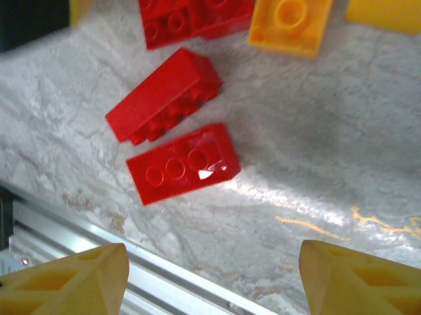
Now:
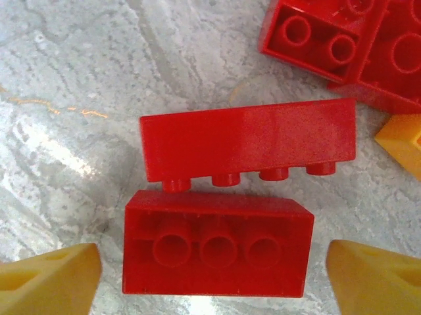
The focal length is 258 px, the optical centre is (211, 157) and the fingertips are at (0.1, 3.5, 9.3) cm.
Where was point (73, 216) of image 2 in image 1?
[129, 182]
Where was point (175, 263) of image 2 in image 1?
[159, 182]
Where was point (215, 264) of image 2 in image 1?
[175, 175]
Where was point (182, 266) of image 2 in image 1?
[163, 183]
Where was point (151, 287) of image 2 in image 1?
[154, 198]
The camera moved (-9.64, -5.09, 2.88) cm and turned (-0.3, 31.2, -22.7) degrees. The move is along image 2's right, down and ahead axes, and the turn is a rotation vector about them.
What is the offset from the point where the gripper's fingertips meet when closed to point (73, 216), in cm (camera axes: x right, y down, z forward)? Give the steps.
Match in image 1: (129, 182)
Lens distortion: small
Corrected for the turn = (129, 182) rotated by (0.3, -31.2, 22.7) degrees = (-85, 106)
Parallax in x = -85 − 73 = -158 px
Pixels from centre = -85 − 211 = -296 px
Depth = (focal length × move right − pixels from centre × move ahead) ÷ parallax = (258 × (-9.64) − (-296) × 2.88) ÷ (-158) = (-2487.12 − (-852.48)) ÷ (-158) = -1634.64 ÷ (-158) = 10.3 cm
Right of the camera = (x − centre x) × depth ÷ focal length = (73 − 211) × 10.3 ÷ 258 = -5.5 cm
Down from the camera = (y − centre y) × depth ÷ focal length = (216 − 157) × 10.3 ÷ 258 = 2.4 cm
Offset = (right, down, depth) − fingertips = (-5.5, 2.4, 10.3) − (0.1, 3.5, 9.3) = (-5.6, -1.1, 1.0) cm
Between the fingers? no
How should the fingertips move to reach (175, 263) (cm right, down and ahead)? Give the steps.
Match in image 1: (159, 182)
Lens distortion: small
Corrected for the turn = (159, 182) rotated by (0.3, -31.2, 22.7) degrees = (-30, 125)
Parallax in x = -30 − 175 = -205 px
Pixels from centre = -30 − 211 = -241 px
Depth = (focal length × move right − pixels from centre × move ahead) ÷ parallax = (258 × (-9.64) − (-241) × 2.88) ÷ (-205) = (-2487.12 − (-694.08)) ÷ (-205) = -1793.04 ÷ (-205) = 8.7 cm
Right of the camera = (x − centre x) × depth ÷ focal length = (175 − 211) × 8.7 ÷ 258 = -1.2 cm
Down from the camera = (y − centre y) × depth ÷ focal length = (263 − 157) × 8.7 ÷ 258 = 3.6 cm
Offset = (right, down, depth) − fingertips = (-1.2, 3.6, 8.7) − (0.1, 3.5, 9.3) = (-1.3, 0.1, -0.6) cm
Between the fingers? yes
